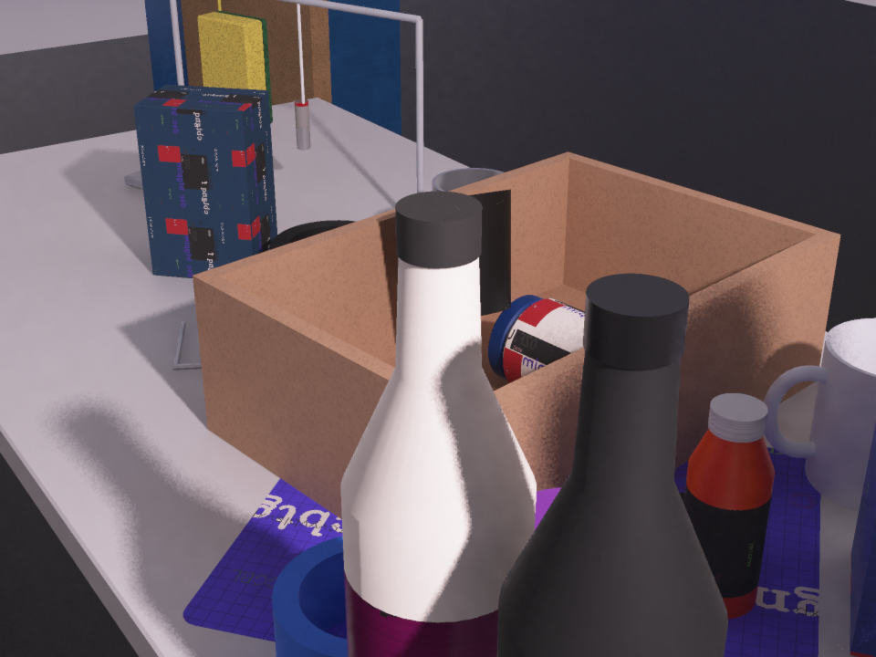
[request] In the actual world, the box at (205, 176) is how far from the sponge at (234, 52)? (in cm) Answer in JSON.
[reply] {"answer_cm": 22.1}
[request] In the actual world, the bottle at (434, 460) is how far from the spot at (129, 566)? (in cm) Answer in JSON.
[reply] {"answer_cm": 35.5}
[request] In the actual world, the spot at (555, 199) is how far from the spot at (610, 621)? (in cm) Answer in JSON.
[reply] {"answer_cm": 69.2}
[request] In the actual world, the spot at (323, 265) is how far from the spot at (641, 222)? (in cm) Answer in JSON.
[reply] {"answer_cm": 27.9}
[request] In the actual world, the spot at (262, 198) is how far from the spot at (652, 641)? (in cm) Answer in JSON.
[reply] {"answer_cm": 77.8}
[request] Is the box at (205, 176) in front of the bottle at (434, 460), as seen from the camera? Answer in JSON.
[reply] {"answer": false}
